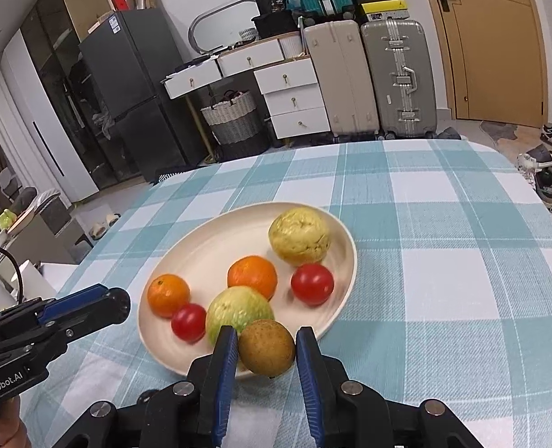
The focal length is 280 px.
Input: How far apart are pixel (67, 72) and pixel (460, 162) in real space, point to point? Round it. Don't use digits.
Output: Three hundred thirteen centimetres
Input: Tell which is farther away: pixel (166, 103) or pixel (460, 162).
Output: Pixel (166, 103)
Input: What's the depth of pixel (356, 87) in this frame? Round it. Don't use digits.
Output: One hundred fifty-six centimetres
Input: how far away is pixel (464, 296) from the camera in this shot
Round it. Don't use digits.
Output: Eighteen centimetres
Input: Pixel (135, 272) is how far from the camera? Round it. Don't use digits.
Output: Thirty-five centimetres
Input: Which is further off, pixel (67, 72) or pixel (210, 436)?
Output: Pixel (67, 72)
